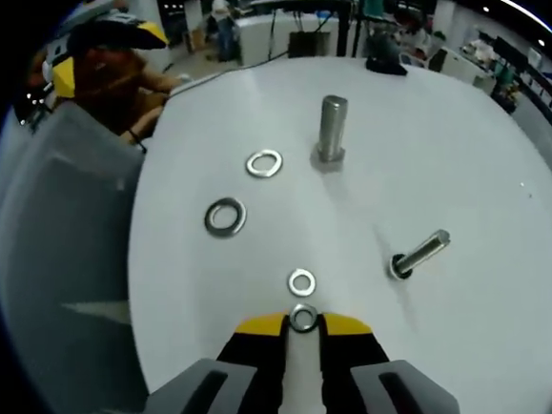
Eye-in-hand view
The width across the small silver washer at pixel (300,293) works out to 0.7 inches.
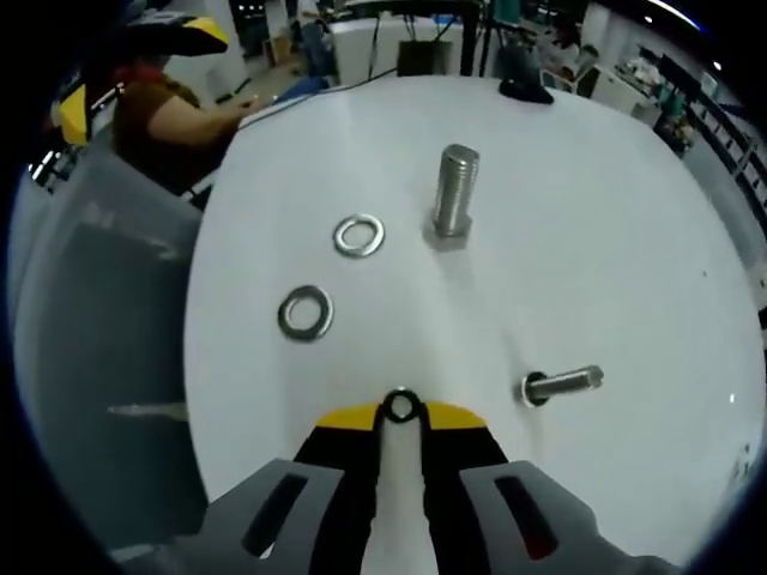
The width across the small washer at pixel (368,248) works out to 1.4 inches.
